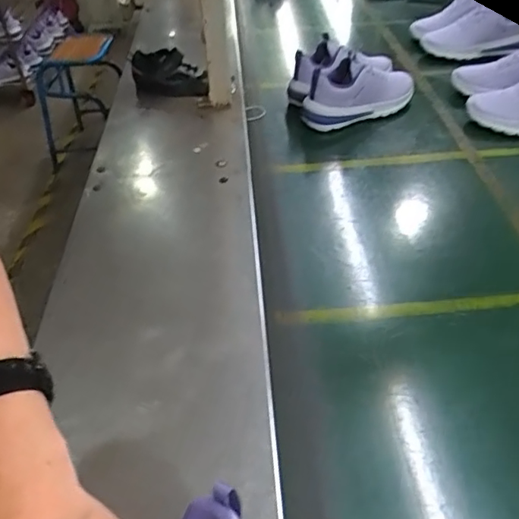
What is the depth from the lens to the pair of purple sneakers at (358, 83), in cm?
98.0
